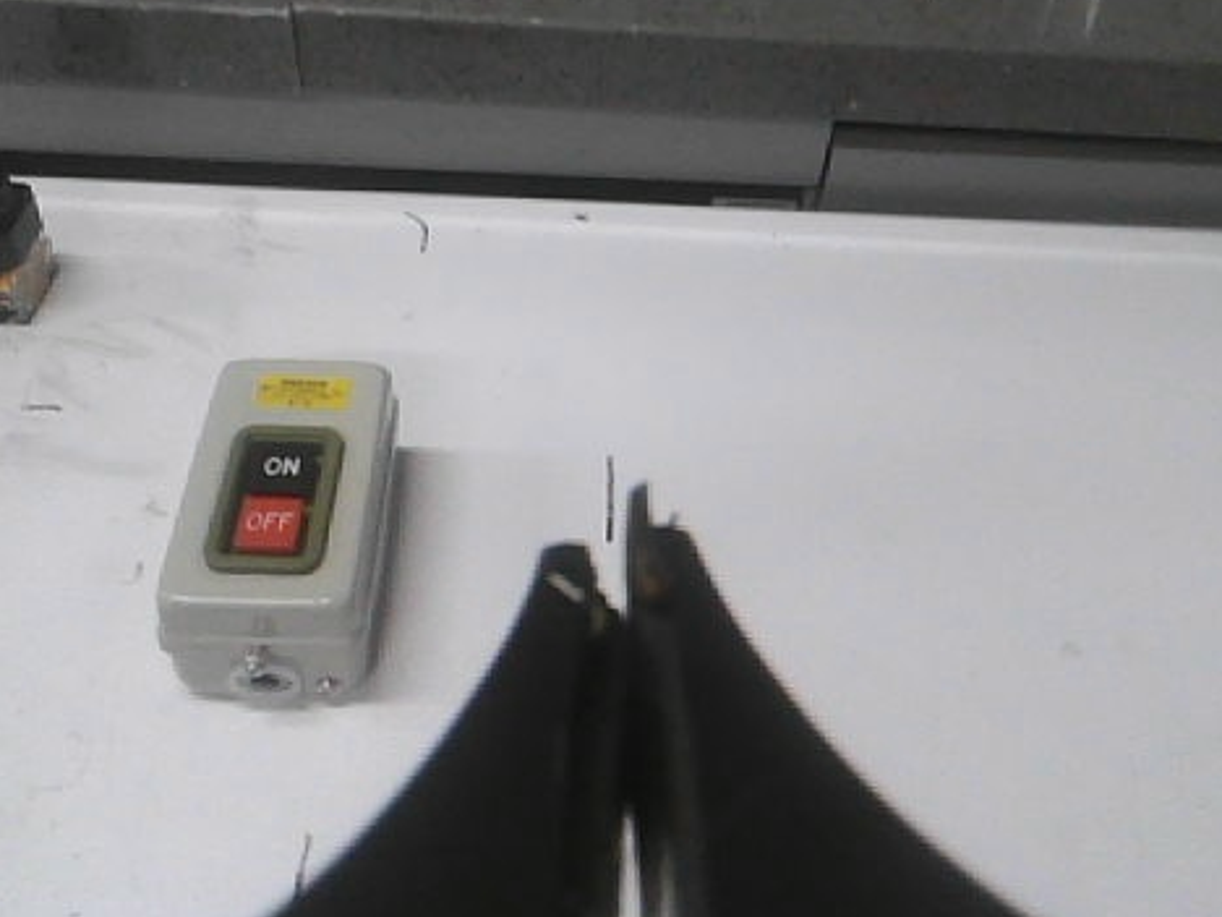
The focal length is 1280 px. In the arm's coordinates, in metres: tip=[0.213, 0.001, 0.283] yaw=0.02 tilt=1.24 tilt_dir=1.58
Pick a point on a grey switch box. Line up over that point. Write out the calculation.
Grey switch box: at (272, 576)
Spot straight below the gripper: below the picture
Offset right in the picture ≈ -0.093 m
Offset up in the picture ≈ 0.157 m
Picture right, in the arm's axes = (cos(yaw), sin(yaw)) = (cos(0.02), sin(0.02)) = (1.000, 0.020)
Picture up, in the arm's axes = (-sin(yaw), cos(yaw)) = (-0.020, 1.000)
Move = offset right · picture right + offset up · picture up = -0.093 · (1.000, 0.020) + 0.157 · (-0.020, 1.000) = (-0.096, 0.155) m
Goal = tip + move = (0.213, 0.001) + (-0.096, 0.155) = (0.117, 0.156) m
Distance to move = √((-0.096)² + 0.155²) = 0.182 m
Lined up before moving (within 0.02 m)? 0.182 ≥ 0.02, so no
